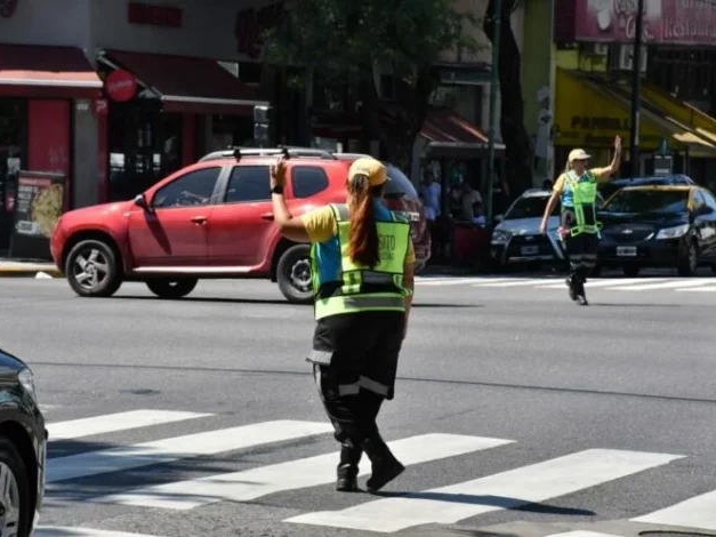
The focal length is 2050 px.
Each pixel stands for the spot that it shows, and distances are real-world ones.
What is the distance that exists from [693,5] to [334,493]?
48.1 metres

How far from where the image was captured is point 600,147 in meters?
56.1

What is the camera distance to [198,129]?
132 feet

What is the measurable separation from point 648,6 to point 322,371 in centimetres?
4563

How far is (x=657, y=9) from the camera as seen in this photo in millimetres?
55458

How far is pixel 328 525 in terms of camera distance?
30.8 feet

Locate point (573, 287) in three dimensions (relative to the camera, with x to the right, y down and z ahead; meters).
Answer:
(2.56, 0.22, 24.30)

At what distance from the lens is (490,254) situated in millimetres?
37006

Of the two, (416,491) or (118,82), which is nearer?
(416,491)

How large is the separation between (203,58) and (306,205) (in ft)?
54.8

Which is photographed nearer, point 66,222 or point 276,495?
point 276,495

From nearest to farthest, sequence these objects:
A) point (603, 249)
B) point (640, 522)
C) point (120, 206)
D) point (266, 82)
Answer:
point (640, 522), point (120, 206), point (603, 249), point (266, 82)

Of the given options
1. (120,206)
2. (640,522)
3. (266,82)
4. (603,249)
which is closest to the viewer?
(640,522)

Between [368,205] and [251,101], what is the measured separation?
94.5ft

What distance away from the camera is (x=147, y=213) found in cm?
2448

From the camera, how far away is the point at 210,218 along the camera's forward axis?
950 inches

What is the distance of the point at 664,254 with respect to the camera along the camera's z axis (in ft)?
114

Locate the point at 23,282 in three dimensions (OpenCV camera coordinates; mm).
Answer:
(-4750, 203, 29113)

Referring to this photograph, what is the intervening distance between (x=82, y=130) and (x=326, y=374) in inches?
1064

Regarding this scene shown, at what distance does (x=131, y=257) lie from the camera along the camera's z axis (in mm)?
24525

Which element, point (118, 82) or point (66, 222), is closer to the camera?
point (66, 222)

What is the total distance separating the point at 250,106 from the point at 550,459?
91.2ft

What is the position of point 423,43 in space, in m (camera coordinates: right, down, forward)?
(1.19, -4.09, 37.38)
